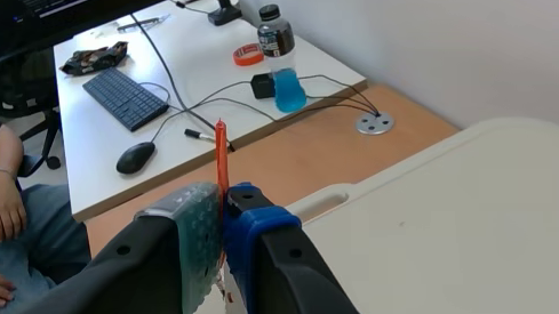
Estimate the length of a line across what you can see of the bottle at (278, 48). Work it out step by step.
True size ~ 23.1 cm
Edges: (269, 4), (291, 111)
Size in the image = sqrt((291 - 269)**2 + (111 - 4)**2) = 109 px
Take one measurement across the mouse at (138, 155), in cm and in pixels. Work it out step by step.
True size ~ 9.8 cm
Edges: (121, 173), (151, 142)
Size in the image = sqrt((151 - 121)**2 + (173 - 142)**2) = 43 px
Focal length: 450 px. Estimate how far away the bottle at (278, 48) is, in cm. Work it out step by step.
Depth = focal length * true size / size in the image = 450 * 23.1 / 109 = 95.4 cm
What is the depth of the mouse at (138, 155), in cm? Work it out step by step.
Depth = focal length * true size / size in the image = 450 * 9.8 / 43 = 102.6 cm
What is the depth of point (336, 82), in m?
1.036
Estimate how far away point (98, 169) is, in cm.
100.7
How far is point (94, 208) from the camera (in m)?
0.918
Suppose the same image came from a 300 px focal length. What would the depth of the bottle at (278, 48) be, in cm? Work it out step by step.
Depth = focal length * true size / size in the image = 300 * 23.1 / 109 = 63.6 cm
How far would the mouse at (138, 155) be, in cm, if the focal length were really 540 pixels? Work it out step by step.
Depth = focal length * true size / size in the image = 540 * 9.8 / 43 = 123.1 cm
